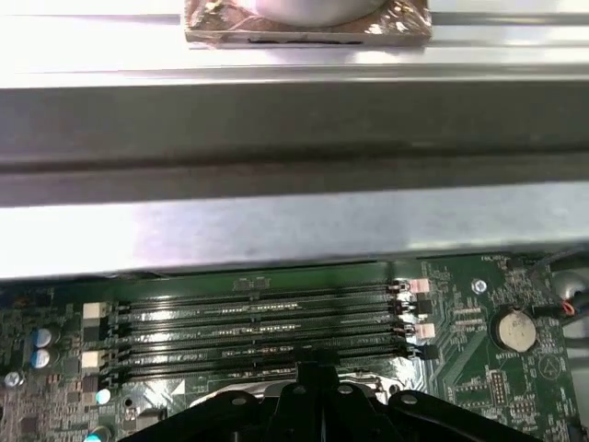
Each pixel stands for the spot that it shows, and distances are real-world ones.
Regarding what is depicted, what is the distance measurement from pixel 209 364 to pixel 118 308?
5.0 centimetres

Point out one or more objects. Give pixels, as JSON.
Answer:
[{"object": "grey case wall", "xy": [294, 222]}]

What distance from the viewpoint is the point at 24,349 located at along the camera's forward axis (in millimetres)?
170

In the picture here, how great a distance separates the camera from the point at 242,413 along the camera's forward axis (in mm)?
98

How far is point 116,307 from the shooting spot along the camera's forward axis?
168mm

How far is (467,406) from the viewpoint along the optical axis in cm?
18.3

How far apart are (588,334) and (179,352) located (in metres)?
0.231

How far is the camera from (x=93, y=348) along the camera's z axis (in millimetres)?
157

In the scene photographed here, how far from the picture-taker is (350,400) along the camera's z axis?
0.338 feet

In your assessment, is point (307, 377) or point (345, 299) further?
point (345, 299)

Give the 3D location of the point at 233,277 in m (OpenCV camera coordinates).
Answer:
(-0.030, 0.025, 0.181)

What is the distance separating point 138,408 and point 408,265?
0.150 metres

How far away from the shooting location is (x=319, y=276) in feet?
0.612

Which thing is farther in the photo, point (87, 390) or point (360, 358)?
point (360, 358)

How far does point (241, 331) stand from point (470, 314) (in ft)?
0.393

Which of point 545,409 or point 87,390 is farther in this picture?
point 545,409

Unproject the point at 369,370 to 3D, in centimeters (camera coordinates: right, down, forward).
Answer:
(3.8, 7.2, 18.0)

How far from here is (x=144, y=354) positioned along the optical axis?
0.172 m
